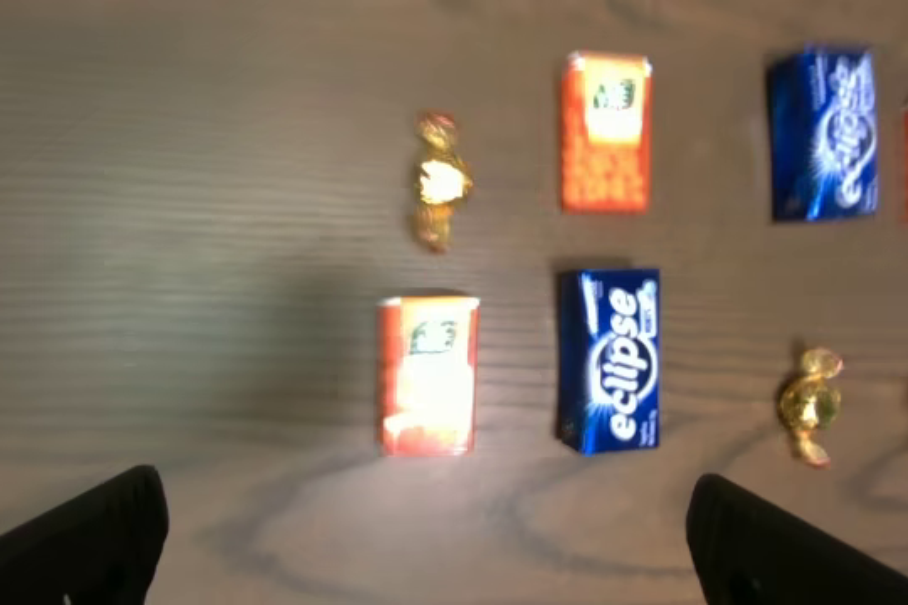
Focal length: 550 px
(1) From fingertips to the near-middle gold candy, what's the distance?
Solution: The gap is 0.260 m.
